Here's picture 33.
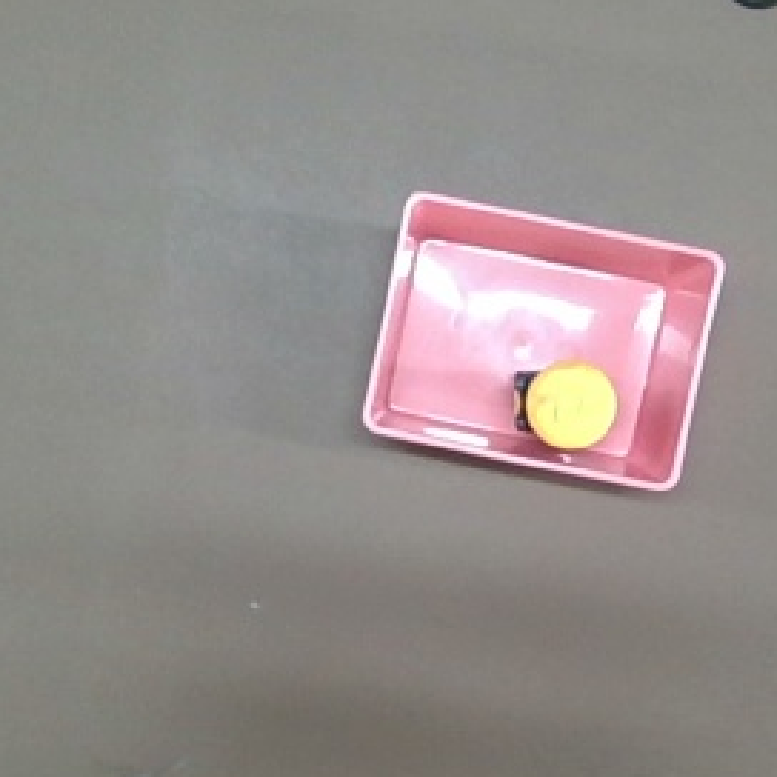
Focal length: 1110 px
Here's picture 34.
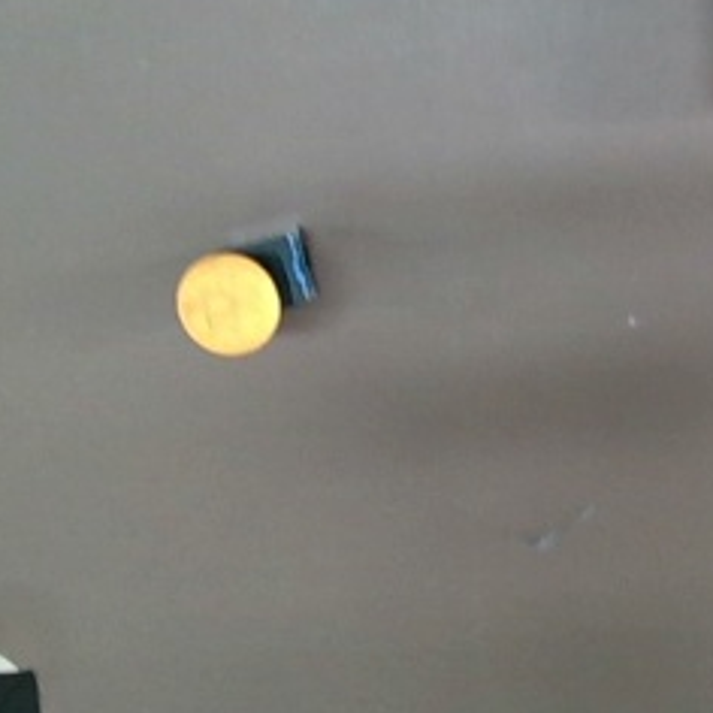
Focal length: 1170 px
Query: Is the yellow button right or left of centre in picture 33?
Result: Right.
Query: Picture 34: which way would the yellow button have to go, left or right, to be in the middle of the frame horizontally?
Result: Right.
